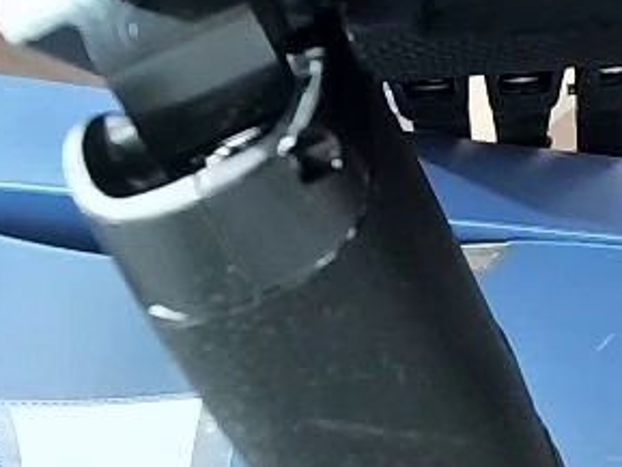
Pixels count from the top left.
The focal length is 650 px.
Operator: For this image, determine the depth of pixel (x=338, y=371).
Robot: 7.2 centimetres.
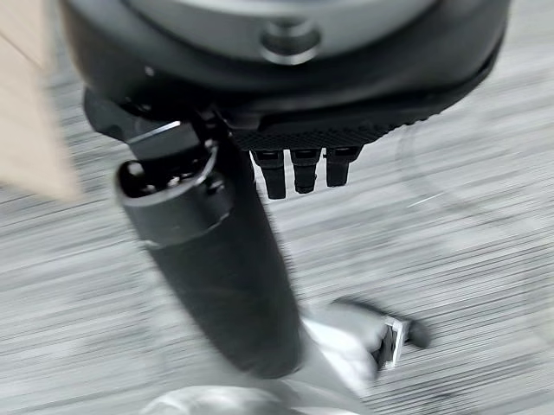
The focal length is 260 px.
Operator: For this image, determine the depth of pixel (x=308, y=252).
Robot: 63.1 centimetres.
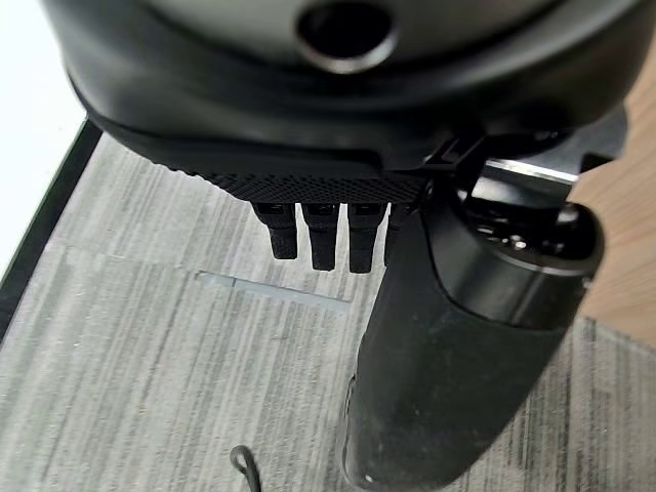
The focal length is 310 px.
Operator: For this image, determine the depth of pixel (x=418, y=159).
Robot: 6.1 centimetres.
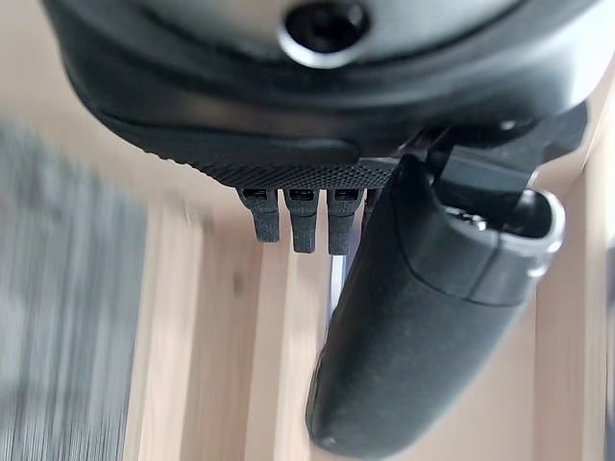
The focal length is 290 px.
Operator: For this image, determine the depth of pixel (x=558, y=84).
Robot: 4.5 centimetres.
